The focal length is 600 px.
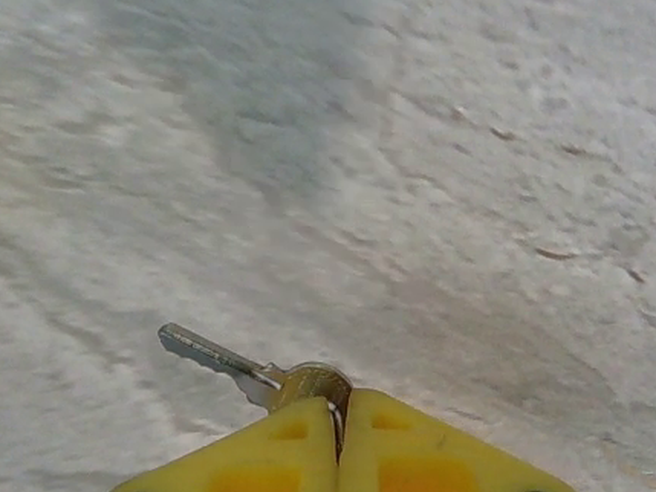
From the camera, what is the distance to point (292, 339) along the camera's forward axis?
11.3 centimetres

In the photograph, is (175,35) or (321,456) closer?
(321,456)

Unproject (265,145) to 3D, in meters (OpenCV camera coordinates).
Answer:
(-0.011, -0.018, 0.105)

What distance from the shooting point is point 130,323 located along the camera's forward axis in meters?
0.124

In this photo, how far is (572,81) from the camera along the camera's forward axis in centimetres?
8.8

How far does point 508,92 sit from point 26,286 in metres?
0.106

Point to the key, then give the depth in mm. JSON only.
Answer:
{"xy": [214, 359], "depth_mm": 119}

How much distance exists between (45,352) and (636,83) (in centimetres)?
12.6

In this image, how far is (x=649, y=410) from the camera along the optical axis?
9.7 cm

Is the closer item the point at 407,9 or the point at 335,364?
the point at 407,9

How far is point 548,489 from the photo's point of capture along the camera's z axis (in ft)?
0.218

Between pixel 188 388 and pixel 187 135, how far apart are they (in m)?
0.051

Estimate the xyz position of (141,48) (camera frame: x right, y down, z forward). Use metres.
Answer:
(-0.034, -0.036, 0.107)

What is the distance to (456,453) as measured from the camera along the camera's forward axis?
0.074 m

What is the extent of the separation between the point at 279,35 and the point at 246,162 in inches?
0.90

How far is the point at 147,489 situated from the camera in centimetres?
6.7

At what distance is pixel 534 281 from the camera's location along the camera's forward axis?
0.319 feet
